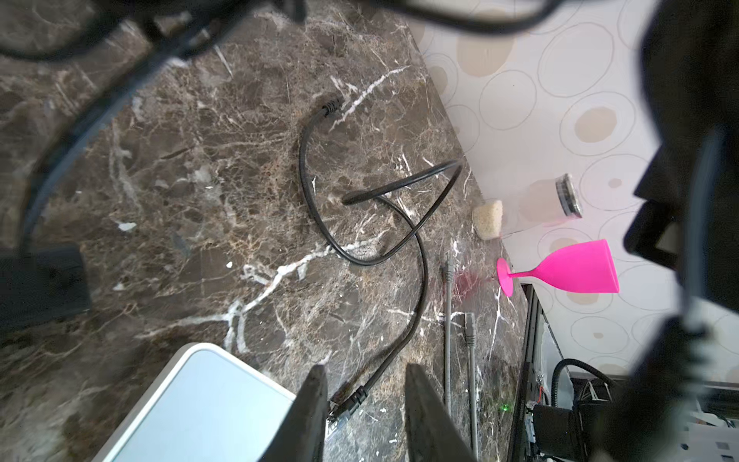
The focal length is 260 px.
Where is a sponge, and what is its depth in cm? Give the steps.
Pixel: (488, 218)
Endpoints: (472, 219), (502, 219)
Span in the image = 502 - 472 = 30 px
True span ≈ 5.2 cm
Distance from the camera = focal length × true span / span in the image = 260 × 5.2 / 30 = 45.1 cm
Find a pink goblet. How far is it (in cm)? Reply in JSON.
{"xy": [568, 268], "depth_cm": 43.7}
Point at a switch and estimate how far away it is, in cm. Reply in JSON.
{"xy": [208, 404], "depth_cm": 13.4}
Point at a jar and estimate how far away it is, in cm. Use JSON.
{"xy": [560, 198], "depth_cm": 39.5}
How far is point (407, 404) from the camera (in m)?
0.09
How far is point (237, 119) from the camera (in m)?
0.21
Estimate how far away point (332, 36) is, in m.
0.32
